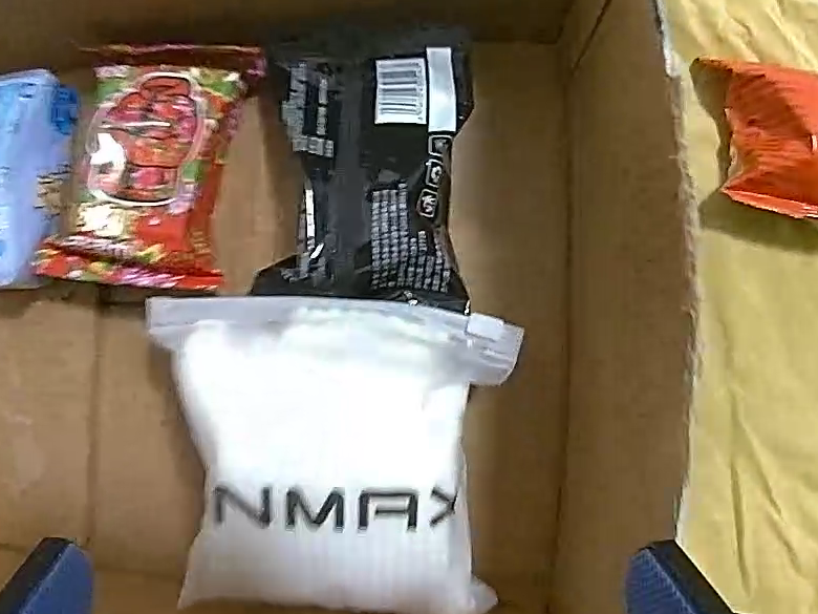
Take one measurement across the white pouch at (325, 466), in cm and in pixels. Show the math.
Actual size ≈ 9.6 cm
Edge pixels: (316, 606), (336, 299)
Size in the image = sqrt((336 - 316)^2 + (606 - 299)^2) = 308 px
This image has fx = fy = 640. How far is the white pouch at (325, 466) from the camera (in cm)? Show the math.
Distance from the camera = focal length * actual size / size in the image = 640 * 9.6 / 308 = 19.9 cm
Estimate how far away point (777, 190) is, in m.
0.212
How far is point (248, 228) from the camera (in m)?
0.250
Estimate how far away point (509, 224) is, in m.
0.239
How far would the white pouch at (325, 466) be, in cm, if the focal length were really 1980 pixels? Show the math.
Distance from the camera = focal length * actual size / size in the image = 1980 * 9.6 / 308 = 61.7 cm
